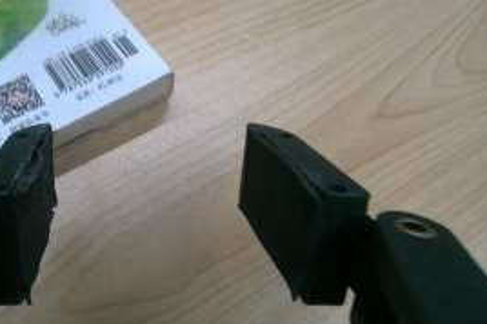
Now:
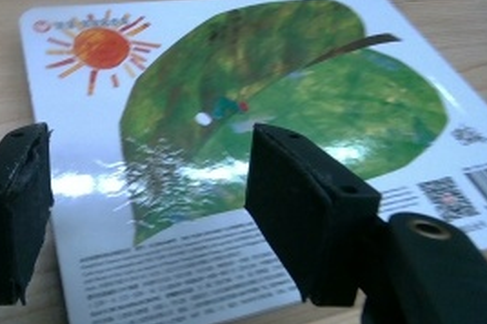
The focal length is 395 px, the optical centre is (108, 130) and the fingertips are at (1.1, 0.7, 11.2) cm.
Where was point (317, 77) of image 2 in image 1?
out of view
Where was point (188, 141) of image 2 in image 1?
out of view
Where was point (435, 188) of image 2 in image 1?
[6, 90]
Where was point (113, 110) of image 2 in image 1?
out of view
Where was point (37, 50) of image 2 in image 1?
out of view
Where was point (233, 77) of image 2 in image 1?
out of view
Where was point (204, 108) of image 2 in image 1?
out of view
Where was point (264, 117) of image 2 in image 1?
out of view
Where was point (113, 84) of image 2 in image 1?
out of view
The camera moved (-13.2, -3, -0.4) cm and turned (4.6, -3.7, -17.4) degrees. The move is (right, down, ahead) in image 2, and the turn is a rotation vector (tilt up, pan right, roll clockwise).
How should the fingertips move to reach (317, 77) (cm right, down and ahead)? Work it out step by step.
Match in image 1: out of view, so can't triangulate
Estimated depth ≈ 15.5 cm
Right of the camera = (x - centre x) · depth / focal length = (317 - 108) · 15.5 / 395 = 8.2 cm
Down from the camera = (y - centre y) · depth / focal length = (77 - 130) · 15.5 / 395 = -2.1 cm
From the fingertips = (right, down, depth) - fingertips = (8.2, -2.1, 15.5) - (1.1, 0.7, 11.2) = (7.1, -2.8, 4.3) cm
Between the fingers? no
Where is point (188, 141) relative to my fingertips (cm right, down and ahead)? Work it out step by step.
Match in image 1: out of view, so can't triangulate
Estimated depth ≈ 13.3 cm
Right of the camera = (x - centre x) · depth / focal length = (188 - 108) · 13.3 / 395 = 2.7 cm
Down from the camera = (y - centre y) · depth / focal length = (141 - 130) · 13.3 / 395 = 0.4 cm
From the fingertips = (right, down, depth) - fingertips = (2.7, 0.4, 13.3) - (1.1, 0.7, 11.2) = (1.6, -0.3, 2.1) cm
Between the fingers? no
